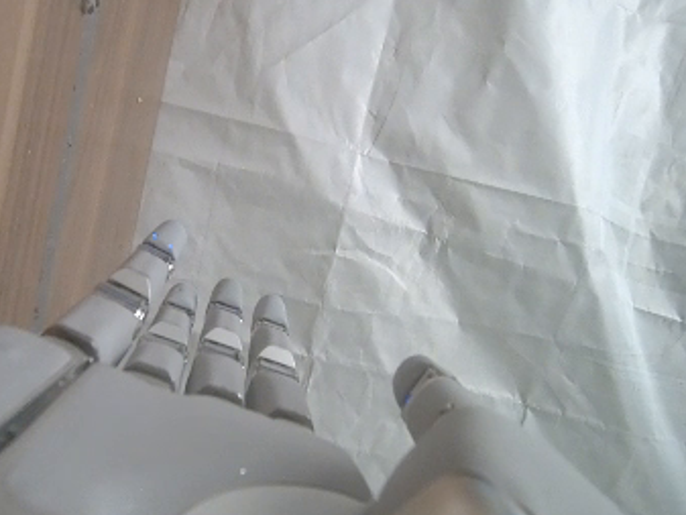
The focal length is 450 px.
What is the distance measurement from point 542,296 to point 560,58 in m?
0.257

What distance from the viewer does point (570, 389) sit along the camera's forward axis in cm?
66.0

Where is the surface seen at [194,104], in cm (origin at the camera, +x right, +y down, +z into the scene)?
(-18.1, -16.9, 53.0)

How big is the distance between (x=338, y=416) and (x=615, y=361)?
14.17 inches

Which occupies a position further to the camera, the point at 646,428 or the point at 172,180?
the point at 646,428

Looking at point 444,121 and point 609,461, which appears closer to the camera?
point 444,121

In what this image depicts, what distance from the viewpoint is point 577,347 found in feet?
2.129

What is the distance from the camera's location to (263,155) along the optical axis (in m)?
0.551

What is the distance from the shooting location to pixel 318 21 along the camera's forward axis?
0.555 metres

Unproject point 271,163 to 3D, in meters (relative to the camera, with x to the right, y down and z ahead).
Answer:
(-0.091, -0.105, 0.554)

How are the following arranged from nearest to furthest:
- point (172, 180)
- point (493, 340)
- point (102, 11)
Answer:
point (102, 11)
point (172, 180)
point (493, 340)

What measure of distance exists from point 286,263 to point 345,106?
0.188 m

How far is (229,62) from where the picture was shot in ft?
1.757

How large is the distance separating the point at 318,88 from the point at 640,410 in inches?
22.61

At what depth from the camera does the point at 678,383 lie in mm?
709

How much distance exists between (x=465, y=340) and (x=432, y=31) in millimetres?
355

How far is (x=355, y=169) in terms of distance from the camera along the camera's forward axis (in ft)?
1.896

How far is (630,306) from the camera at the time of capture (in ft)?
2.215

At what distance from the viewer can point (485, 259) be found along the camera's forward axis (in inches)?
24.30

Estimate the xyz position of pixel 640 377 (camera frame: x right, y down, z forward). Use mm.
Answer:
(378, 150, 680)

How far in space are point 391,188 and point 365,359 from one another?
204mm

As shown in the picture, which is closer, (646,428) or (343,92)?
(343,92)

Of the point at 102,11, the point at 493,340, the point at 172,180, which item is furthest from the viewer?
the point at 493,340
